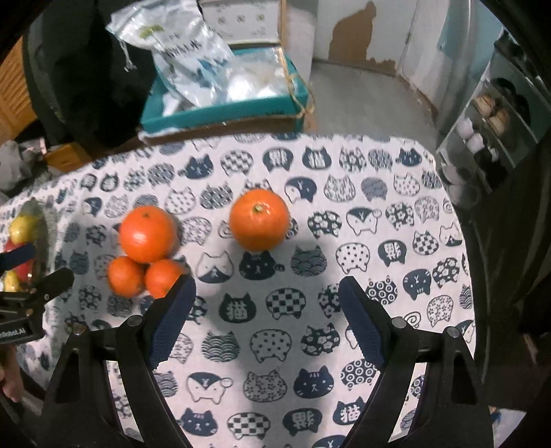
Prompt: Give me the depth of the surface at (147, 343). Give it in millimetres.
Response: About 62 mm from the camera.

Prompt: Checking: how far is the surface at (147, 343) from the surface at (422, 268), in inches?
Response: Straight line: 10.7 in.

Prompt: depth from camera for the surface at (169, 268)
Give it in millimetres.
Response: Depth: 189 mm.

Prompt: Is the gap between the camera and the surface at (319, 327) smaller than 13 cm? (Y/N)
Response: N

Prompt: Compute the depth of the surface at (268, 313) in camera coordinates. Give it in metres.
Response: Around 0.205 m.

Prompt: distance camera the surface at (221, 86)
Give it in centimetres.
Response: Depth: 37.7 cm.

